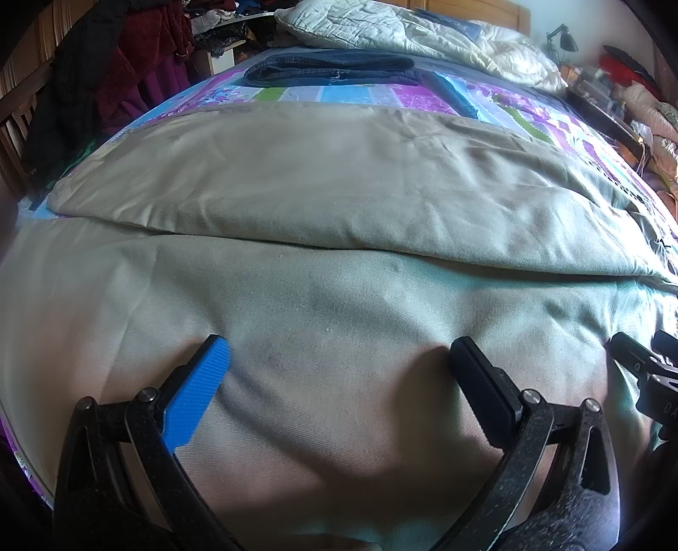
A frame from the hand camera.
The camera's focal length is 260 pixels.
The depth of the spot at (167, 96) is 0.690 meters.
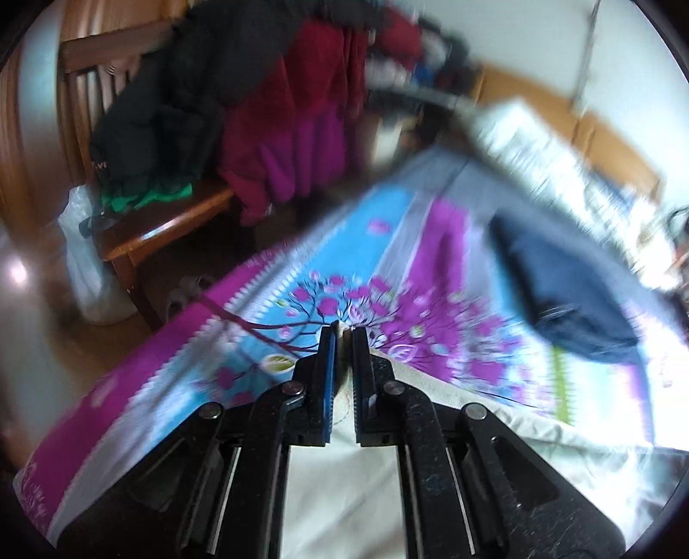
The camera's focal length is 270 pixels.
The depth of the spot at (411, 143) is 1.020 meters.
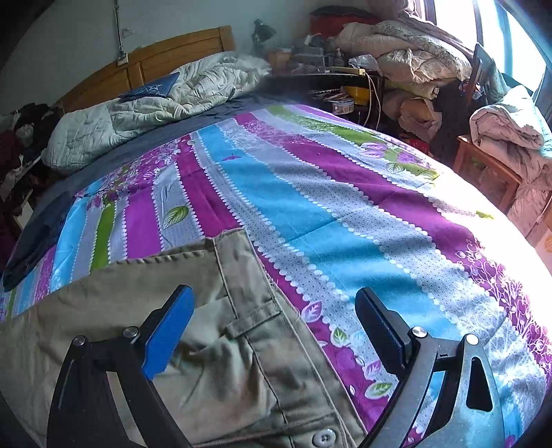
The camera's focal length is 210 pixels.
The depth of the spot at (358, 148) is 0.348 meters.
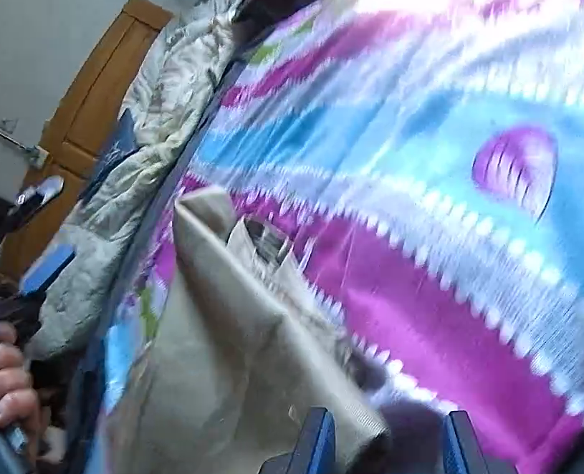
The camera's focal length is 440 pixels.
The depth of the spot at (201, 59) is 1.427 meters.
